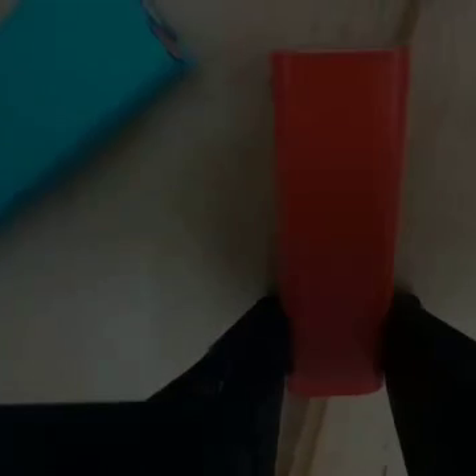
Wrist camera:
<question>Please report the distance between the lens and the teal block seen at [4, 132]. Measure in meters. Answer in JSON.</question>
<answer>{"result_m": 0.069}</answer>
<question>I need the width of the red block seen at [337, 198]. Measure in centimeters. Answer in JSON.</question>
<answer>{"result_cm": 2.4}</answer>
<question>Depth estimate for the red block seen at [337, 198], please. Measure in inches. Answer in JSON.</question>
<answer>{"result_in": 3.3}</answer>
